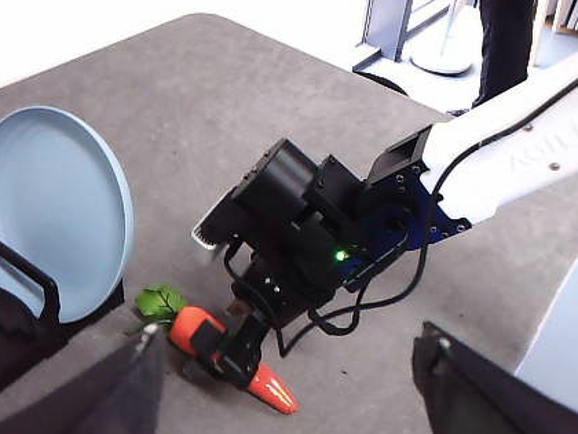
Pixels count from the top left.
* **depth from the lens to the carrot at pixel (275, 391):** 22.3 in
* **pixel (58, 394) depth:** 3.9 in
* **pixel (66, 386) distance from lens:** 4.0 in
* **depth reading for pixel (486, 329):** 26.3 in
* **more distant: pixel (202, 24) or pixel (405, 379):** pixel (202, 24)
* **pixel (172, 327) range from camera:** 23.6 in
